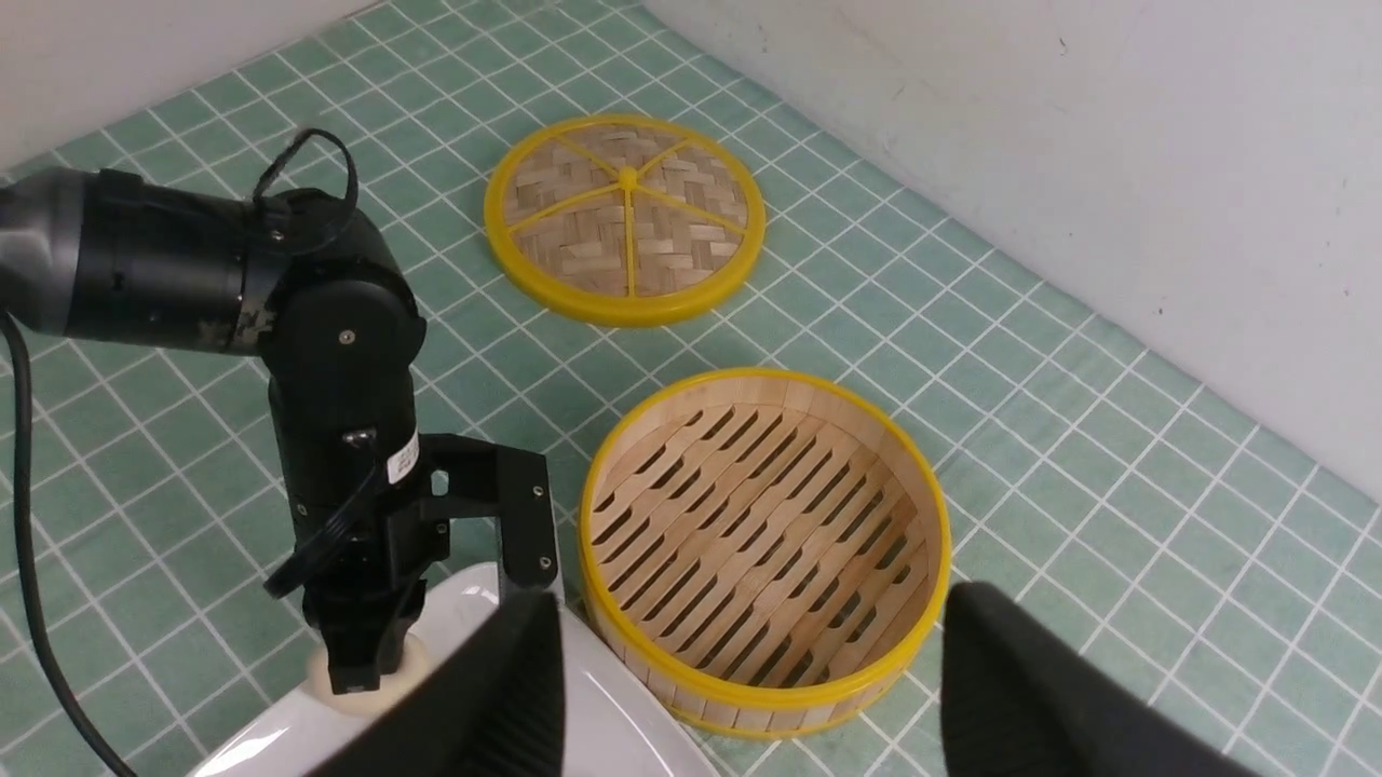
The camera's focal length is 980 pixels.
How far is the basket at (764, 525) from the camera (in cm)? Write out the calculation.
True size ≈ 22.5 cm
Edges: (632, 411), (892, 681)
Apparent size = √((892 − 632)² + (681 − 411)²) = 375 px
Depth = focal length × true size / apparent size = 980 × 22.5 / 375 = 58.8 cm
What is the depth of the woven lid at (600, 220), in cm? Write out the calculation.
True size ≈ 22.0 cm
Edges: (486, 220), (763, 220)
Apparent size = 763 − 486 = 277 px
Depth = focal length × true size / apparent size = 980 × 22.0 / 277 = 77.8 cm
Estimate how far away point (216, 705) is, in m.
0.557
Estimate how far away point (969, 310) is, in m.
0.779
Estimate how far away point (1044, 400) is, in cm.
73.2
